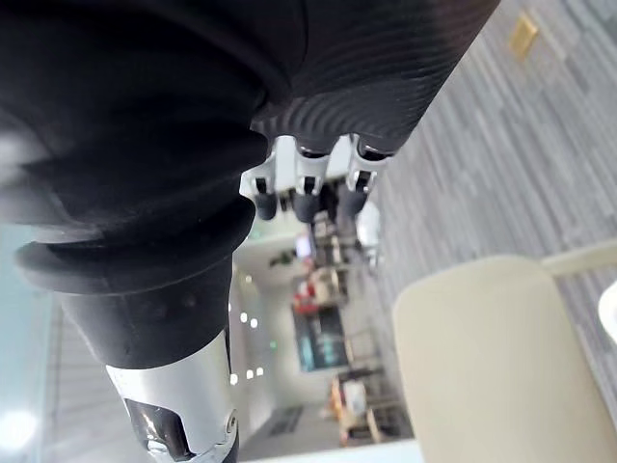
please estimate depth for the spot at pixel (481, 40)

116.3 cm.

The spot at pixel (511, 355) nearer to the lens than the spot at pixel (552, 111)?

Yes.

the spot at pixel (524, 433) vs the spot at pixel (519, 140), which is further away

The spot at pixel (519, 140).

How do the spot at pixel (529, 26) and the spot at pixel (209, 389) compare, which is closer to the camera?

The spot at pixel (209, 389).

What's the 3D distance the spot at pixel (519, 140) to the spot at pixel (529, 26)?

36.4 cm.

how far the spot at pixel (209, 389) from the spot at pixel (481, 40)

156.4 cm.

